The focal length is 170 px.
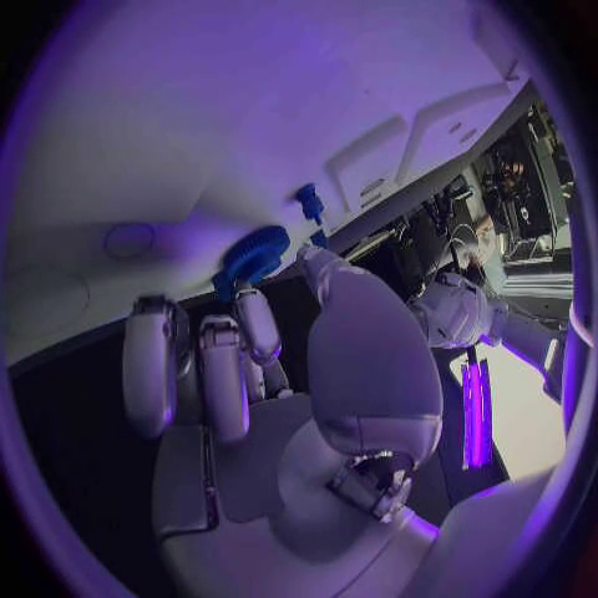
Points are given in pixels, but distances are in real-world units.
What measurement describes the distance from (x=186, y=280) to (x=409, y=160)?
0.214 meters

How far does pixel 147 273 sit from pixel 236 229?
0.065 meters

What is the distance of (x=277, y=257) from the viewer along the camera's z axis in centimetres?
14.9

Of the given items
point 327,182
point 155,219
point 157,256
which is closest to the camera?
point 155,219

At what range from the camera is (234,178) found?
0.067 metres

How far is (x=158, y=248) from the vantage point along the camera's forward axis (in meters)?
0.073

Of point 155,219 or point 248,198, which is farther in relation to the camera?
point 248,198

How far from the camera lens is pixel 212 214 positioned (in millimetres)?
81

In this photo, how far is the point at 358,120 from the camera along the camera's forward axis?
0.063 m

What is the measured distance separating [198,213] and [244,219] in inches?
1.40

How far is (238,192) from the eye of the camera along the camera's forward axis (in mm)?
77

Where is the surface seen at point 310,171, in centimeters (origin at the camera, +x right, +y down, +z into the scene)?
(1.0, -6.2, 9.0)

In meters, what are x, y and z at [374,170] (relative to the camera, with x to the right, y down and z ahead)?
(0.061, -0.079, 0.105)

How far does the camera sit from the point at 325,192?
0.410 feet

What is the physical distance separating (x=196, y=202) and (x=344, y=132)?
0.079 m

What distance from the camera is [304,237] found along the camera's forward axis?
209 mm

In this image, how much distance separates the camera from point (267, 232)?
13.1cm

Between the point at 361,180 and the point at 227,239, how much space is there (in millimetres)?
109

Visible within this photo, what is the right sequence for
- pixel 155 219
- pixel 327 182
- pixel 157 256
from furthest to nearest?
1. pixel 327 182
2. pixel 157 256
3. pixel 155 219

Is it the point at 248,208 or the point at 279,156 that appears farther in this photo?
the point at 248,208

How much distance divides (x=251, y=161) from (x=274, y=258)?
0.284ft

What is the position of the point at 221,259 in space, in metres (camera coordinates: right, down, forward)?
(-0.063, -0.028, 0.136)

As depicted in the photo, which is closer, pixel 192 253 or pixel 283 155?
pixel 283 155
